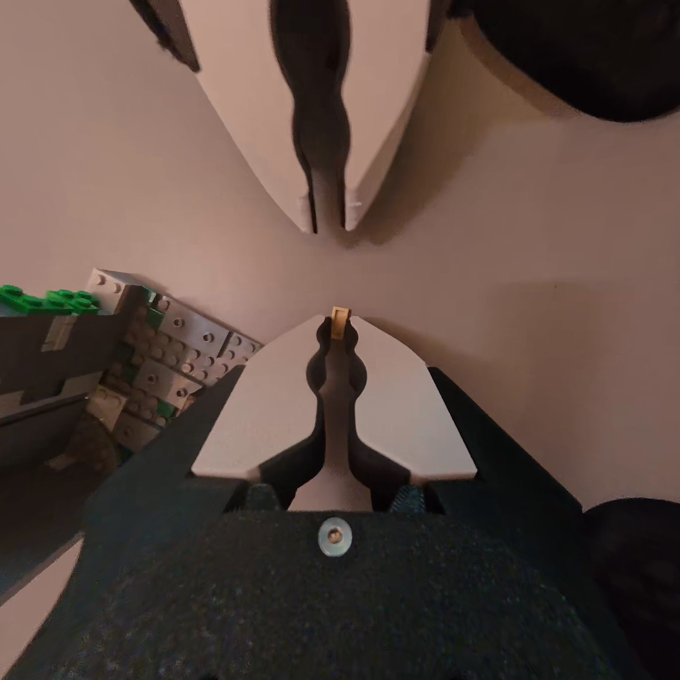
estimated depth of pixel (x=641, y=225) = 138 millimetres
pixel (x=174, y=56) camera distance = 133 millimetres
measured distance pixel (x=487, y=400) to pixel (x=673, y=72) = 156 millimetres
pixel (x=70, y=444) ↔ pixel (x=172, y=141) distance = 162 millimetres
